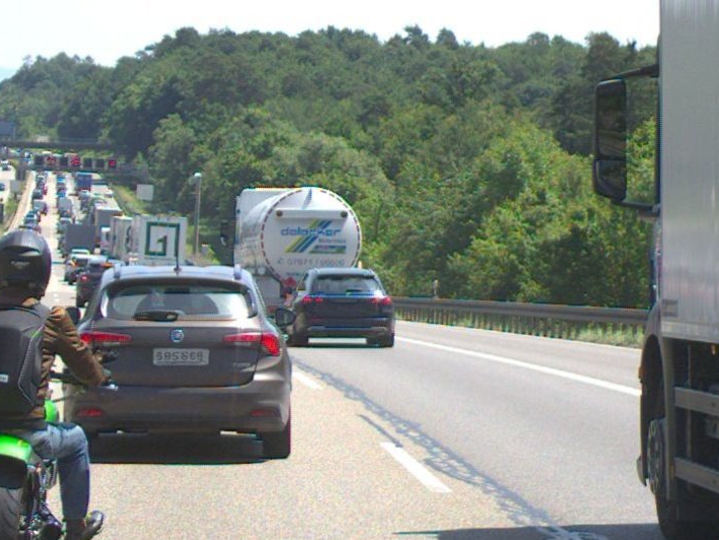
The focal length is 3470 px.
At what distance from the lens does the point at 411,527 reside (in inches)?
792

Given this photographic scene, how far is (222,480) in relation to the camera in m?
24.3

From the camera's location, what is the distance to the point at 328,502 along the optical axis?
22.3 meters

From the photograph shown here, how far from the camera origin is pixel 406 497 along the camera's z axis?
22.8 meters

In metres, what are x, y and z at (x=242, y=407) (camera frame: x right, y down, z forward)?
(-0.85, 1.00, 25.35)

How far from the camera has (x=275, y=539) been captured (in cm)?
1920

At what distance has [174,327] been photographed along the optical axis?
25.5 meters

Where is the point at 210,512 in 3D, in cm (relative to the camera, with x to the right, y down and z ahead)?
(-91, 148, 2128)

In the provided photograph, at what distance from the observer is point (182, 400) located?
990 inches

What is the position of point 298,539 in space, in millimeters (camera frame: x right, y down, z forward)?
(-337, 1482, 19218)

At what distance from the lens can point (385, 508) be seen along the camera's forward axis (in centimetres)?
2190

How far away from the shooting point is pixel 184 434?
86.0ft
